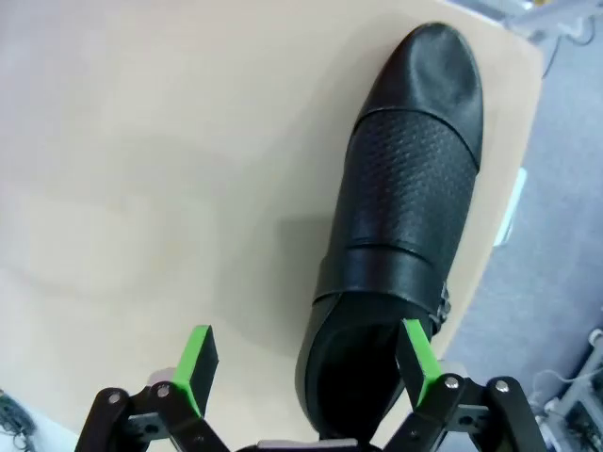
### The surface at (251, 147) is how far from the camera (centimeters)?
22.5 cm.

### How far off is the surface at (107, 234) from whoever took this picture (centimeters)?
25.5 cm.

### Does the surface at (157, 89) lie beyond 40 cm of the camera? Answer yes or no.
No.

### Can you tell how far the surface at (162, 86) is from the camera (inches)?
8.4 in.

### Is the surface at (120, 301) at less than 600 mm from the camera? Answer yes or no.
Yes.

